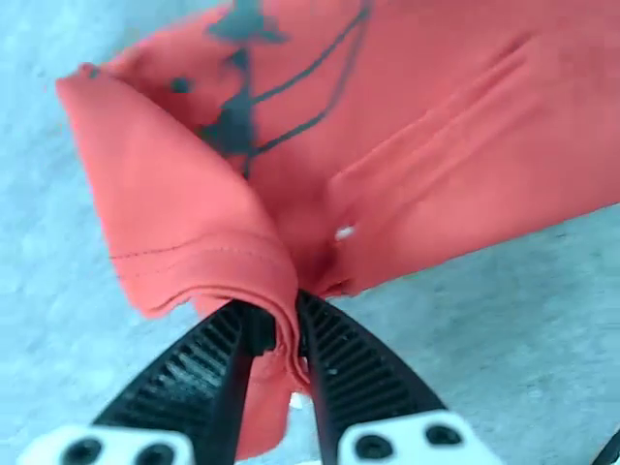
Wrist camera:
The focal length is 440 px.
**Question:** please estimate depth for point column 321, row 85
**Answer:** 178 millimetres.

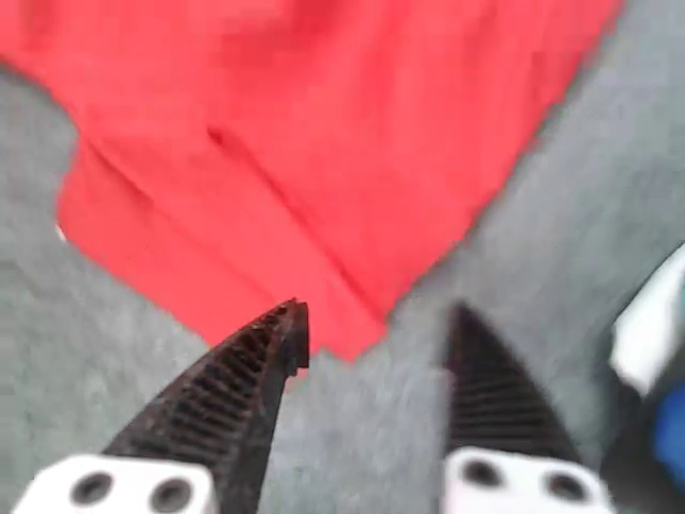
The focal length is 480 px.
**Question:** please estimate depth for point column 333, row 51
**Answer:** 174 millimetres.

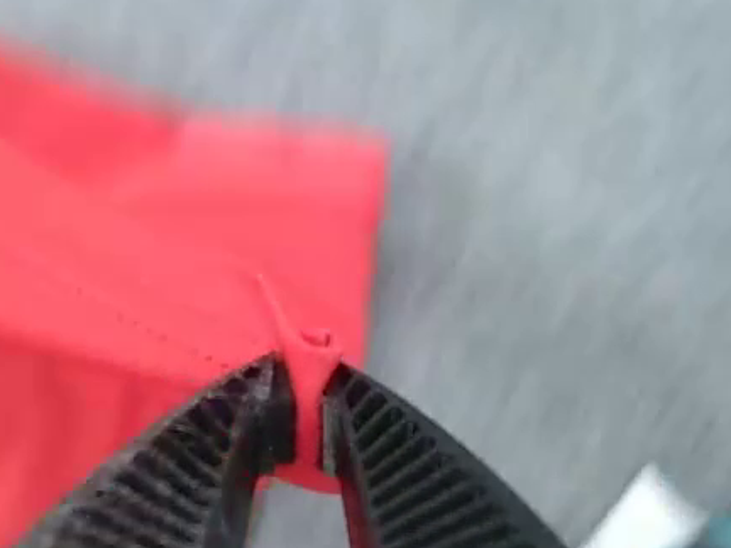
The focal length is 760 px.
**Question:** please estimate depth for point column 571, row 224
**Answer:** 281 millimetres.

